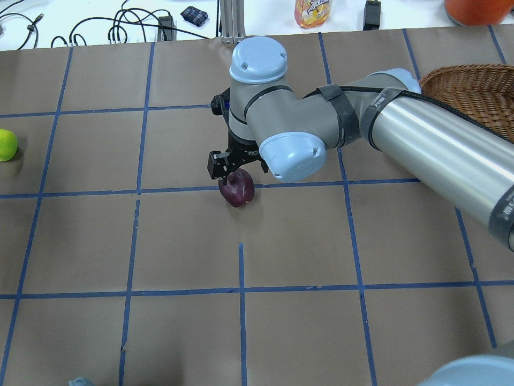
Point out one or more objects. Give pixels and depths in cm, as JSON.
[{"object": "black power adapter", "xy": [167, 29], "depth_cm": 117.2}, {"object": "orange snack bag", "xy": [308, 13], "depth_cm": 114.4}, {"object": "dark blue pouch", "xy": [195, 16], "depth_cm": 120.9}]
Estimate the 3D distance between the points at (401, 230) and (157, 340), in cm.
56.9
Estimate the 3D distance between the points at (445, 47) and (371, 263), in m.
0.657
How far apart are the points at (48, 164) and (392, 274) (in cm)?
84.6
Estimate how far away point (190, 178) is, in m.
0.903
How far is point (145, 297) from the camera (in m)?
0.792
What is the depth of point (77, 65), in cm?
107.0
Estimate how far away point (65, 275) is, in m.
0.817
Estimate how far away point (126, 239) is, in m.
0.845
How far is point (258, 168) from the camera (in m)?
0.901
